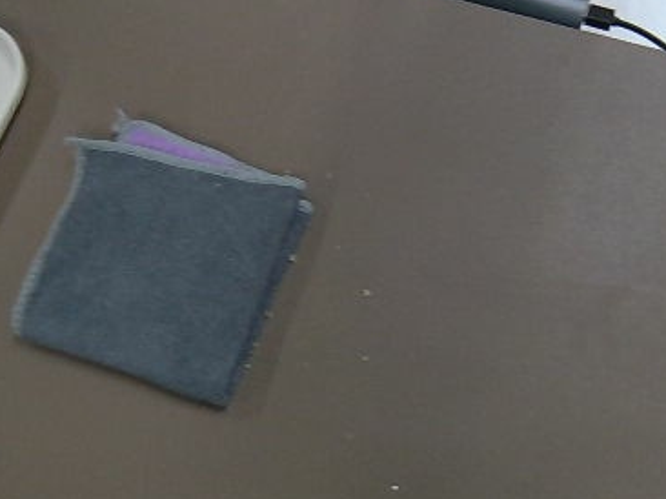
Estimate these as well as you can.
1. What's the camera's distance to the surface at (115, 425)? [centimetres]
44.8 cm.
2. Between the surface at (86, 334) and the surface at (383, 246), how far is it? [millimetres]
161 mm.
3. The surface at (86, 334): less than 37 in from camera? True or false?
True.
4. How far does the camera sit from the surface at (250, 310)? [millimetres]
445 mm.
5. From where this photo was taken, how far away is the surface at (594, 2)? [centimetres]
58.5 cm.
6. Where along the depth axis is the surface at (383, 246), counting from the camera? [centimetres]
45.4 cm.
